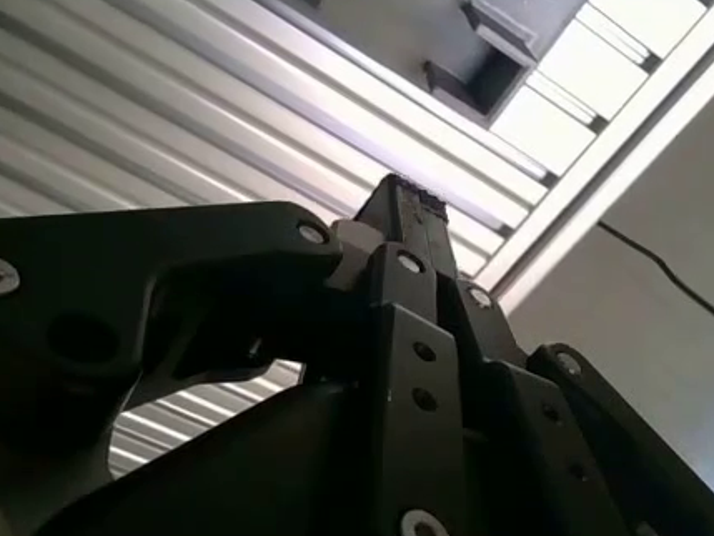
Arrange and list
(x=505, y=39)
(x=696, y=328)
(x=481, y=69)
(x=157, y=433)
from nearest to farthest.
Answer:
(x=505, y=39)
(x=481, y=69)
(x=157, y=433)
(x=696, y=328)

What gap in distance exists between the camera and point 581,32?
31.7 centimetres

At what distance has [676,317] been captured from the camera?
4.861 ft

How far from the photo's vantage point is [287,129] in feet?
1.145

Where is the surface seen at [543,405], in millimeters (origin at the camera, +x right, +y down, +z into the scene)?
(27, 20, 94)

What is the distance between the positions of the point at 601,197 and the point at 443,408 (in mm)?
314

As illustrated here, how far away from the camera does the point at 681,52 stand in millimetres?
321

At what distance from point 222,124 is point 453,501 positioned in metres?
0.306

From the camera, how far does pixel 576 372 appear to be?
115 millimetres

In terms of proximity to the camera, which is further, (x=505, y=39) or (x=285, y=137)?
(x=285, y=137)

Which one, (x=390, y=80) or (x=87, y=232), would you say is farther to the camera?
(x=390, y=80)

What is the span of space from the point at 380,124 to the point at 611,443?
26.7 cm

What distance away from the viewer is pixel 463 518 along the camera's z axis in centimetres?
6.9

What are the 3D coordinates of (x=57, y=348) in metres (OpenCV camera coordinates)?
(-0.031, 0.008, 0.070)

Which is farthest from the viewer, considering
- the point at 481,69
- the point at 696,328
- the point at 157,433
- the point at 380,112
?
the point at 696,328

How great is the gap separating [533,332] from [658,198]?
15.95 inches

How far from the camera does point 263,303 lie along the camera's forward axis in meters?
0.105

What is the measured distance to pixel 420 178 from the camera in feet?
1.197

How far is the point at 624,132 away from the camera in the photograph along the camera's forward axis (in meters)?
0.346

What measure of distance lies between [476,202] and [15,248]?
0.317 meters

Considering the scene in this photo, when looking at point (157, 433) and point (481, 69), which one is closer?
point (481, 69)

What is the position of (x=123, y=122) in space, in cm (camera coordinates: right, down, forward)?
(-12.3, -7.7, 34.8)
